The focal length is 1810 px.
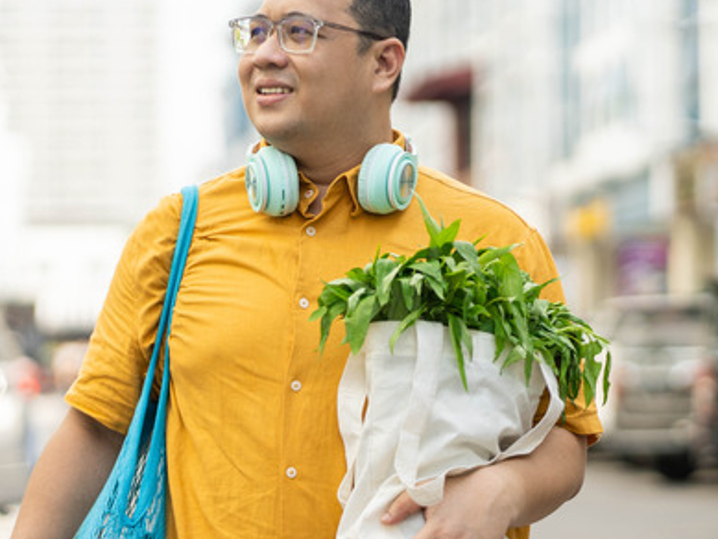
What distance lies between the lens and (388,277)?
2.25 m

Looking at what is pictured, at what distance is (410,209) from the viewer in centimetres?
260

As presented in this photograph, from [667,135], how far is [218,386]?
3607 cm

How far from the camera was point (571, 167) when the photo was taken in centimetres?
4634

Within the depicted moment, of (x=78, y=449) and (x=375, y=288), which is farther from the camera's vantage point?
(x=78, y=449)

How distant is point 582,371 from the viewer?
239 cm

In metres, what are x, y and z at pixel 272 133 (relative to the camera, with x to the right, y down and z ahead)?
(-0.12, -0.19, 2.58)

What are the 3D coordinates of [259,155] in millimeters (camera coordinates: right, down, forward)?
(-140, -160, 2556)

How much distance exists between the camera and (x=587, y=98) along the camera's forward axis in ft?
147

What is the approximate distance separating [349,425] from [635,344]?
705 inches

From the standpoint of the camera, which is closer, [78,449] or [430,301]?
[430,301]

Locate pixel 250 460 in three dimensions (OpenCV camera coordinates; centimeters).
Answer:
(-15, 26, 248)

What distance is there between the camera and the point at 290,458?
2.46 m

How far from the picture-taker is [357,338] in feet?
7.42

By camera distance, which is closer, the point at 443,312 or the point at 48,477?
the point at 443,312

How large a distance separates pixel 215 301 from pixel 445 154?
207ft

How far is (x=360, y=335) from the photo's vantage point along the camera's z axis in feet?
7.42

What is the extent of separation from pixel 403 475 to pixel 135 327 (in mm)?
614

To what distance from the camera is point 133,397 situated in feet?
8.82

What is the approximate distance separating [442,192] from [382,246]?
162 mm

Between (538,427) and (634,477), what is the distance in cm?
1891
